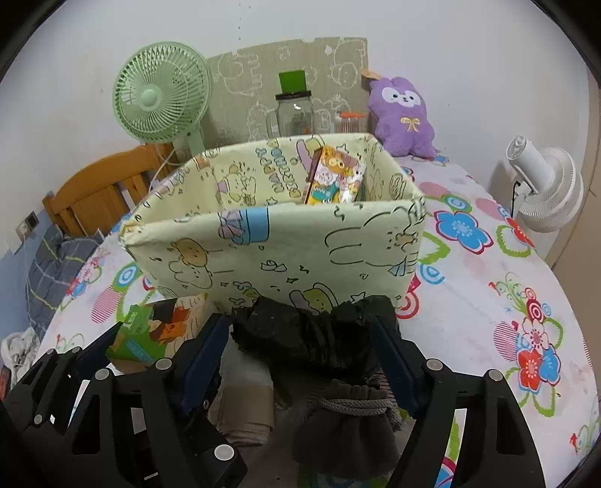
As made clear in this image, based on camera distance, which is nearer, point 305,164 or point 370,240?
point 370,240

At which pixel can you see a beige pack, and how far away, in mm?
(244,398), 103 mm

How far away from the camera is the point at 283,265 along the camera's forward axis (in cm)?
13.1

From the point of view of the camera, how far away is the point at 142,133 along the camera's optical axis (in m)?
0.326

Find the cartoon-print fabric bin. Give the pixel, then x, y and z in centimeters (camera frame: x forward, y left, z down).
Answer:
[262, 247], at (12.2, 1.9, -0.5)

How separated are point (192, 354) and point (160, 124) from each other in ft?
1.395

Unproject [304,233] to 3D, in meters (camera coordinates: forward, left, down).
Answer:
(0.113, -0.003, -0.012)

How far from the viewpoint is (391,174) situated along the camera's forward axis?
14.0cm

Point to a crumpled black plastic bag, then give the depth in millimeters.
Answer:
[311, 338], 125 millimeters

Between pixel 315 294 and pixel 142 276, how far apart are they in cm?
22.1

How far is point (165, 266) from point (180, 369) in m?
0.088

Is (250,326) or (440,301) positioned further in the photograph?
(440,301)

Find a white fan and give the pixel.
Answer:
(544, 195)

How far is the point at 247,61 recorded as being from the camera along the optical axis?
1.307 feet

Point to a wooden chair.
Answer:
[98, 191]

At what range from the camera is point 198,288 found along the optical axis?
0.150m

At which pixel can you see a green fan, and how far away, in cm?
(162, 98), 27.6 cm

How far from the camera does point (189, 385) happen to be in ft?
0.213

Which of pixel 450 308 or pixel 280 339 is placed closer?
pixel 280 339

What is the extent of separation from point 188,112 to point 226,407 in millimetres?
438

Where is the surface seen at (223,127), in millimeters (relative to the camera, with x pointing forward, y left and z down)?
(521, 199, -346)

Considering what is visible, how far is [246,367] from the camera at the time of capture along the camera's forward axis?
12.1cm

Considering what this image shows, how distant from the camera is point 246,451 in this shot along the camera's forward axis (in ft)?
0.273
